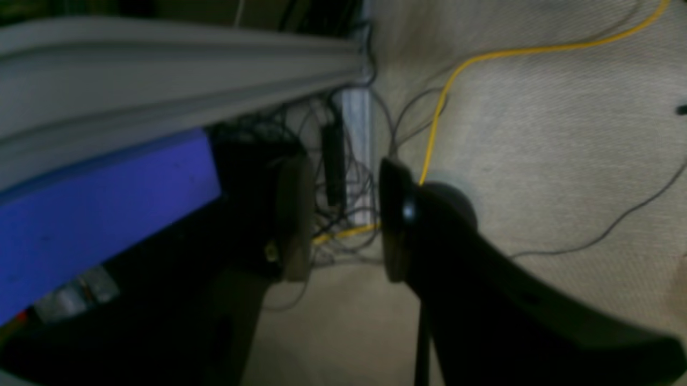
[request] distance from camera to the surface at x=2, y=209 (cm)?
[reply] 10.4 cm
